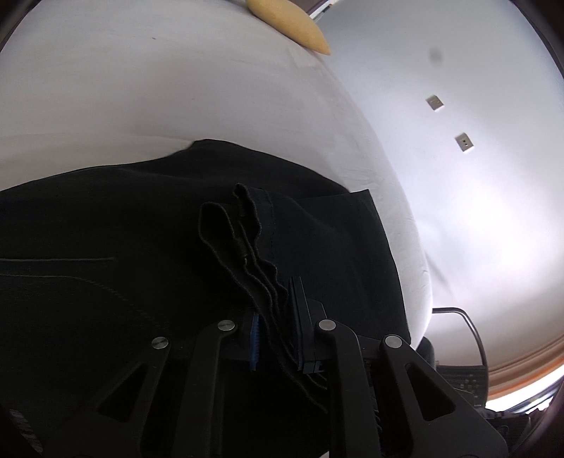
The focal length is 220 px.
The white bed at (176, 88) sits 22 centimeters from the camera.
Seen from the camera, the spot at pixel (244, 244) lies at a depth of 13 centimeters.
The spot at pixel (164, 99) and the spot at pixel (452, 234) differ in depth, and the closer of them is the spot at pixel (164, 99).
The depth of the spot at pixel (117, 238) is 10 centimeters.
The photo places the spot at pixel (161, 138) at a depth of 18 centimeters.
The estimated depth of the spot at pixel (434, 209) from the camera is 121 centimeters.
The camera sees the spot at pixel (301, 131) at a depth of 37 centimeters.
The actual distance between the white bed at (176, 88) and the spot at pixel (434, 209) is close to 155 centimeters.
